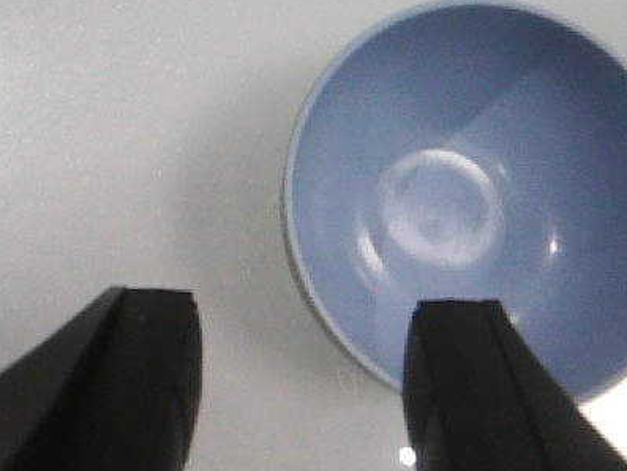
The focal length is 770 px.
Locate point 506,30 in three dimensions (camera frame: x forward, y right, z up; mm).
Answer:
(257, 65, 69)

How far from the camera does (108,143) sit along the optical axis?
1.011 ft

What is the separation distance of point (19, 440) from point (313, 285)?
16.0 centimetres

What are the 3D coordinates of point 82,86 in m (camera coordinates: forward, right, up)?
(0.311, -0.093, 0.060)

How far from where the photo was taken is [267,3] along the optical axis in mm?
319

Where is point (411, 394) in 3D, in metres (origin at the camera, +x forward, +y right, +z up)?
(0.109, 0.013, -0.022)

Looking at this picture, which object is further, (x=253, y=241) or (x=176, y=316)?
(x=253, y=241)

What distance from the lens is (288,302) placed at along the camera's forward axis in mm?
302

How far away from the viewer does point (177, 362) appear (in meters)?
0.100

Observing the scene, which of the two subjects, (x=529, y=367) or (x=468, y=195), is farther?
(x=468, y=195)

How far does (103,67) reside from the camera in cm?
31.3

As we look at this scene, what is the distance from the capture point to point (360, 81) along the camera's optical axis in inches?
10.20

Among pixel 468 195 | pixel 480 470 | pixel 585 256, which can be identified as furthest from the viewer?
pixel 468 195

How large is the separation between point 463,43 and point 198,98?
0.363ft

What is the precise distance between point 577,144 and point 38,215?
20.6 centimetres

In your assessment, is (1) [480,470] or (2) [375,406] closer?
(1) [480,470]

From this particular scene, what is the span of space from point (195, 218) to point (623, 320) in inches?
6.25

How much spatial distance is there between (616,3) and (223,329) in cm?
21.3

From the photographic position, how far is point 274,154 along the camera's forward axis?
0.310 m

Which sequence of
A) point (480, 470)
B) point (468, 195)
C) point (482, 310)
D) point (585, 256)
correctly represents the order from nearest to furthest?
point (480, 470) → point (482, 310) → point (585, 256) → point (468, 195)

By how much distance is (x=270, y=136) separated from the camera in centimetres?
31.1

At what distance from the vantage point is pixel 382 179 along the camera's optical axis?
29.3cm

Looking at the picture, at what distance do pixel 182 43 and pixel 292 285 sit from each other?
109mm
